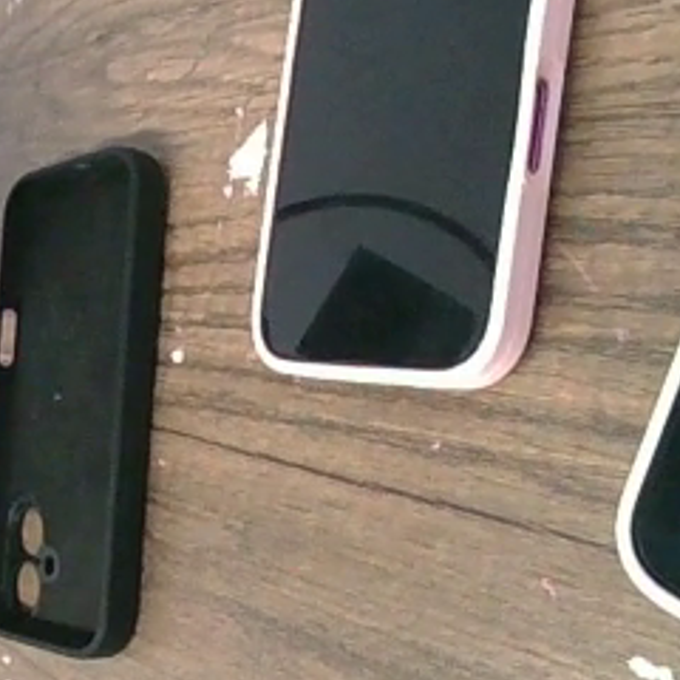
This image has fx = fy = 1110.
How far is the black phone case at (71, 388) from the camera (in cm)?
34.7
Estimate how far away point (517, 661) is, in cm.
22.2
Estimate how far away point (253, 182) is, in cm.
29.7
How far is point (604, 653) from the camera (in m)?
0.21
